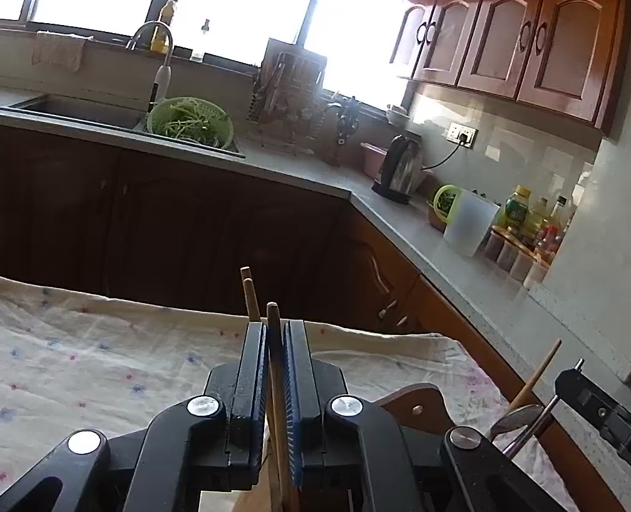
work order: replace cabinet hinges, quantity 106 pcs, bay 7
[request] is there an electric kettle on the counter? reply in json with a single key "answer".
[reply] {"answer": "yes"}
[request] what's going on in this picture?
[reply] a robot gripper is holding some thin wooden sticks over a floral cloth in a kitchen with dark wood cabinets, a sink and a long counter.
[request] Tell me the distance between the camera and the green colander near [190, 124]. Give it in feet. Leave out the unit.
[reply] 4.0
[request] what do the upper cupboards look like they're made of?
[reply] they look like they're made of reddish-brown wood.
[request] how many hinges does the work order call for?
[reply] it calls for 106 pcs.
